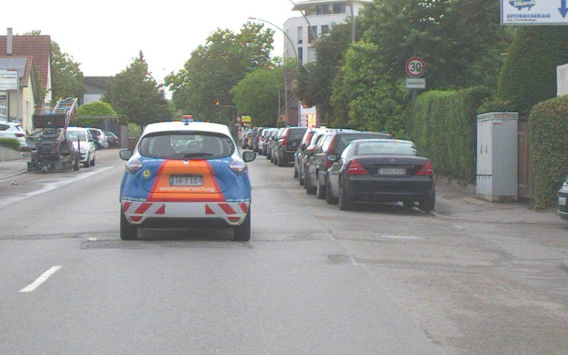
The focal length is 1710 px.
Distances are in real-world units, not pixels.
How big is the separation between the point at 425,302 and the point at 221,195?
6.72 metres

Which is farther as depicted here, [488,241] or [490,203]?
[490,203]

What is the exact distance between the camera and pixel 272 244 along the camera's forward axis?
22164 mm

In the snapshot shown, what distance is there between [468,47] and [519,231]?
82.6 ft

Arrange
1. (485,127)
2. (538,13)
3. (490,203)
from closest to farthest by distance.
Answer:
(538,13) < (490,203) < (485,127)

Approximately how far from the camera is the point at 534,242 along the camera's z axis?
23.9m

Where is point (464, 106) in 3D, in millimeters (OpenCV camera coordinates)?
(4395, -1724, 41633)

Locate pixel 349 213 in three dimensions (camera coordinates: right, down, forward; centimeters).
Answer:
(113, 62, 2946)

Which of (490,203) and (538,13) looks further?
(490,203)

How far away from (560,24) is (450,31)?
20045mm

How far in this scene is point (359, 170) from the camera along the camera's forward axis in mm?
30295

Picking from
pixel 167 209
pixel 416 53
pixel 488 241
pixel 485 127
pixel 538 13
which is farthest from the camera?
pixel 416 53

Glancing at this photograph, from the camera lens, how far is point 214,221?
21266 mm

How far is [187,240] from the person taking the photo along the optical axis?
71.7 feet

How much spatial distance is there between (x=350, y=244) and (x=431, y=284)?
538 cm

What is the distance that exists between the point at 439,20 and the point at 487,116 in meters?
13.1

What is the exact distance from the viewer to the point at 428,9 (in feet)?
164

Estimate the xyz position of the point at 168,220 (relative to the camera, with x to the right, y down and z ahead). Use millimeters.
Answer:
(-1431, 532, 21230)

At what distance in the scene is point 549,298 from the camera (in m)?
15.7

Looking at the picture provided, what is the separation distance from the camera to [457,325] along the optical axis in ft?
43.7

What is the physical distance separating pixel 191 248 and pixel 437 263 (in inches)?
126

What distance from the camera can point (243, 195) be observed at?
840 inches

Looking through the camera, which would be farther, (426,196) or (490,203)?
(490,203)
